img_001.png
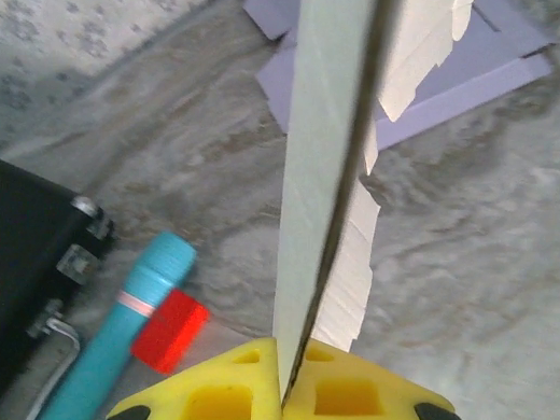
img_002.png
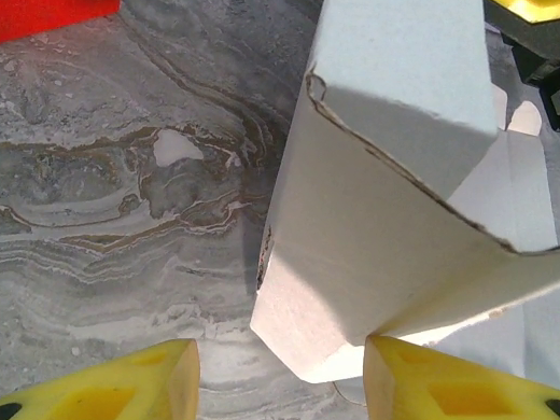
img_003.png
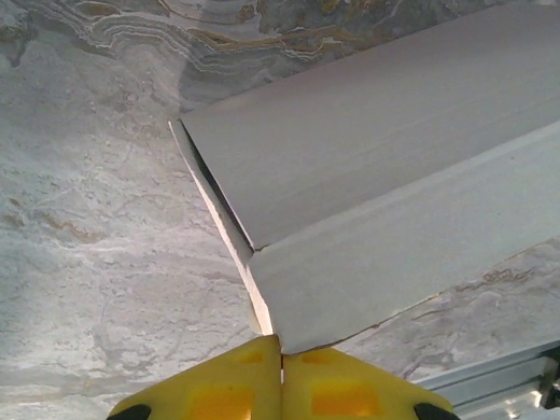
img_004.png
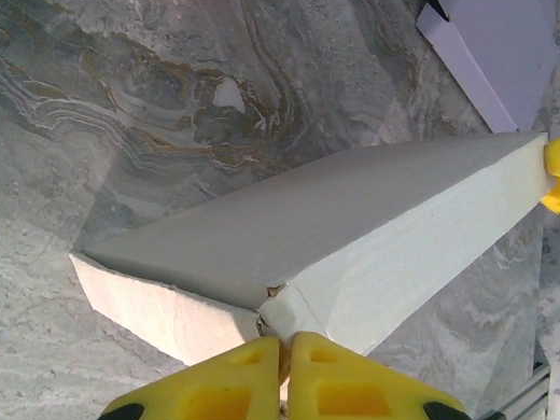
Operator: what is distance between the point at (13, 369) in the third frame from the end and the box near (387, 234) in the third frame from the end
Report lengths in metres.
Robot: Estimated: 0.126 m.
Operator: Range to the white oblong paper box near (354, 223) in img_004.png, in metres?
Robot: 0.127 m.
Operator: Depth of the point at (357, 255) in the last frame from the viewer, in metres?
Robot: It's roughly 0.113 m from the lens.
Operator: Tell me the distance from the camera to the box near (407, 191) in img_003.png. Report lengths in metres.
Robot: Maybe 0.100 m.
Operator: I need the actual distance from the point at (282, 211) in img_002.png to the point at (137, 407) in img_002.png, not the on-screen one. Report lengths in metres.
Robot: 0.043 m
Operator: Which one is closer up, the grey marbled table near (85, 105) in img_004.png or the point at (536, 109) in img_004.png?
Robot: The nearer one is the grey marbled table near (85, 105) in img_004.png.
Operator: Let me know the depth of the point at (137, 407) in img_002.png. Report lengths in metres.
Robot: Somewhere near 0.063 m.
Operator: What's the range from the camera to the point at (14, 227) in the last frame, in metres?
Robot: The point at (14, 227) in the last frame sits about 0.168 m away.
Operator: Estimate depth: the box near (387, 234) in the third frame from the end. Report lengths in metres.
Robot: Estimated at 0.070 m.
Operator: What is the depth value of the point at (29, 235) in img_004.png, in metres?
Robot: Roughly 0.172 m.
